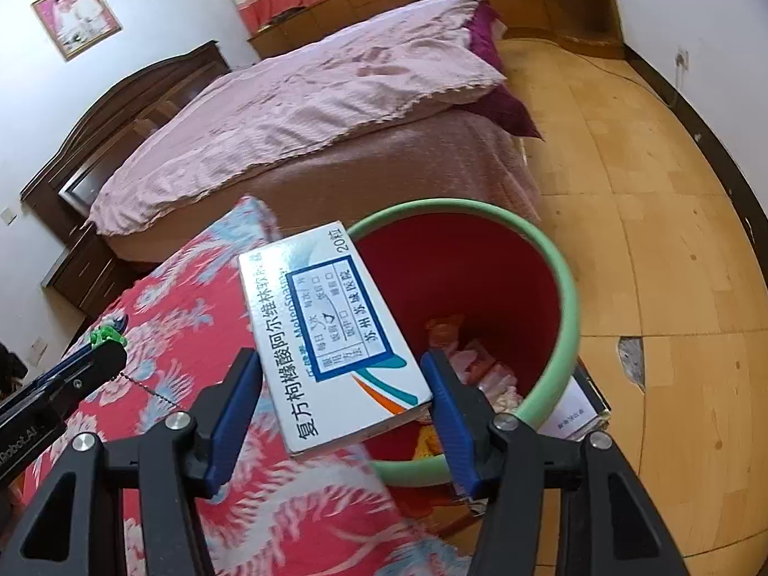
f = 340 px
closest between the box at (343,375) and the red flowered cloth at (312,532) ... The box
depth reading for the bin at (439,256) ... 0.340 m
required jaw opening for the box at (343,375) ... 0.048 m
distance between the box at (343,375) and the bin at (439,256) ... 0.258 m
